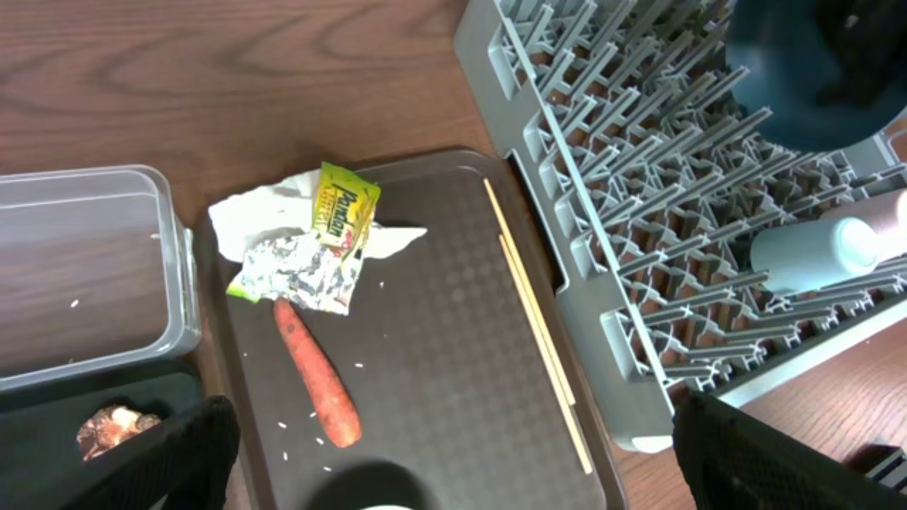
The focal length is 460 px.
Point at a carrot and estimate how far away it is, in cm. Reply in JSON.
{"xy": [335, 408], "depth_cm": 36.4}
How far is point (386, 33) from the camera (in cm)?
50.6
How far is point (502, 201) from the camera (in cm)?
47.6
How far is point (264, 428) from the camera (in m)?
0.37
